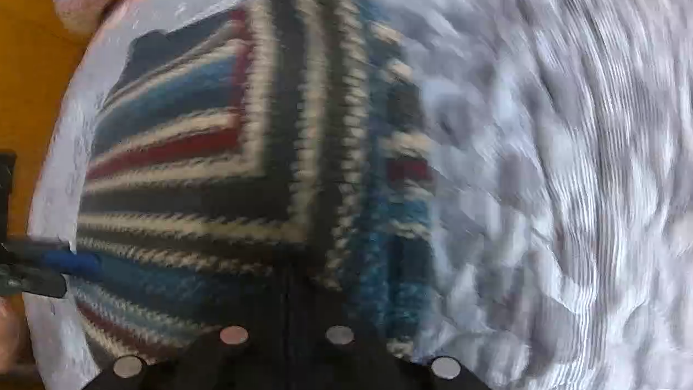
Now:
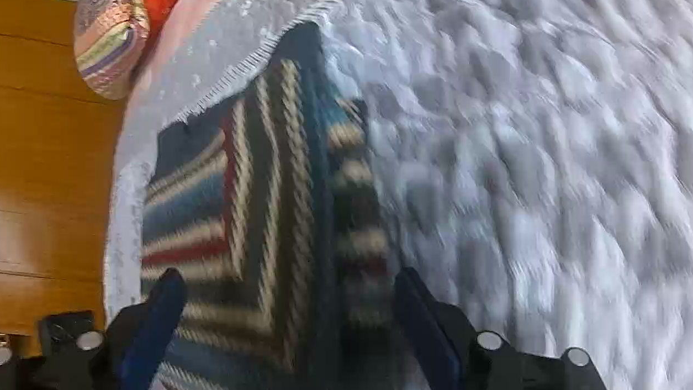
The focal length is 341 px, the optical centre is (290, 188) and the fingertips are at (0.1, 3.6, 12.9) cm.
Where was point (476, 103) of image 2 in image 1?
[517, 29]
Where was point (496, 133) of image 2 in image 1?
[538, 57]
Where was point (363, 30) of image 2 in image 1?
out of view
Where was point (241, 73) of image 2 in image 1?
out of view
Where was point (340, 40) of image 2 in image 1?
out of view
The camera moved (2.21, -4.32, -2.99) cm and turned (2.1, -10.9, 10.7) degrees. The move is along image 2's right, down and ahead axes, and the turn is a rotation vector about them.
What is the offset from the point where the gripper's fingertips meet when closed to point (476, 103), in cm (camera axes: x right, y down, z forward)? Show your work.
In image 1: (517, 29)
Lens distortion: too large to triangulate
Depth by eye ~ 11.8 cm
Right of the camera ~ 7.4 cm
Down from the camera ~ -3.4 cm
From the fingertips = (right, down, depth) - fingertips = (7.4, -3.4, 11.8) - (0.1, 3.6, 12.9) = (7.3, -7.0, -1.1) cm
Is that point where the fingertips would close? no
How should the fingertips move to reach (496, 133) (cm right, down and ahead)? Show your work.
In image 1: (538, 57)
Lens distortion: too large to triangulate
Depth by eye ~ 11.0 cm
Right of the camera ~ 7.7 cm
Down from the camera ~ -2.1 cm
From the fingertips = (right, down, depth) - fingertips = (7.7, -2.1, 11.0) - (0.1, 3.6, 12.9) = (7.6, -5.7, -1.9) cm
Is that point where the fingertips would close? no
